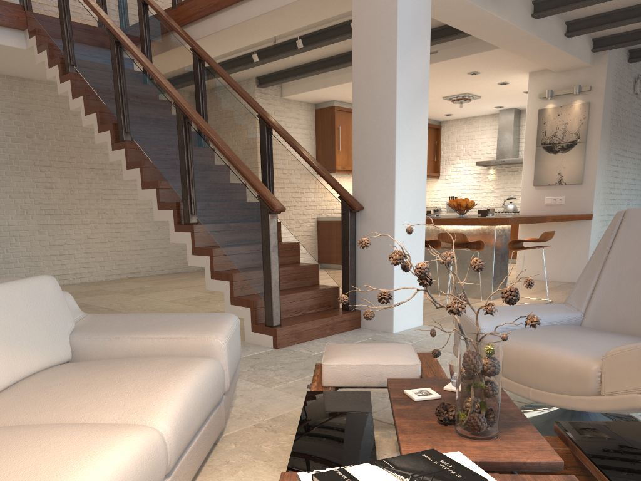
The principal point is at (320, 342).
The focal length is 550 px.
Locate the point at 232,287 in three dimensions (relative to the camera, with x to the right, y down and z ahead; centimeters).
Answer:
(-70, -44, 437)

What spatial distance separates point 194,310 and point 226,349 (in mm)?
3536

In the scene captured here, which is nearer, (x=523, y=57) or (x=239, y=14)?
(x=239, y=14)

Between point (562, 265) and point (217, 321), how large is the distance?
6405mm

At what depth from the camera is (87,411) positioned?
171cm

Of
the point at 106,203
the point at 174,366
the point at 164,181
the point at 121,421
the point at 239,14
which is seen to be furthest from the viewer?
the point at 106,203

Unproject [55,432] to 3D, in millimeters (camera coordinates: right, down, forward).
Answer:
(-725, 246, 1492)

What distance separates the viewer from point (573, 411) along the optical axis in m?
2.54

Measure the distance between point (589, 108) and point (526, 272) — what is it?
2.26 meters

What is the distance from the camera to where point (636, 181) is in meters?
8.41

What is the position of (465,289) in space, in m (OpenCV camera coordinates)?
(1.69, -0.62, 6.38)

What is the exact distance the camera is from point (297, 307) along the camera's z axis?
4.57 metres

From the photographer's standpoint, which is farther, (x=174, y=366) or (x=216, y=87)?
(x=216, y=87)

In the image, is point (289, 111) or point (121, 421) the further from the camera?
point (289, 111)

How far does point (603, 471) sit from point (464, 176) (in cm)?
1080

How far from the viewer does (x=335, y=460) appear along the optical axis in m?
1.55

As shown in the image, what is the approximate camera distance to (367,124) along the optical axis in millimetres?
4403

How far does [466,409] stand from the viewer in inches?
58.3

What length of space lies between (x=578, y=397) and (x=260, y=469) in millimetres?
1307

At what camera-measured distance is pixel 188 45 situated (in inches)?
243

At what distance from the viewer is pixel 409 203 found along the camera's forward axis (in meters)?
4.48

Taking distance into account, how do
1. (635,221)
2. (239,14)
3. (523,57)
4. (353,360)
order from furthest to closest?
(523,57), (239,14), (635,221), (353,360)

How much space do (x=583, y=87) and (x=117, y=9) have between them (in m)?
5.83
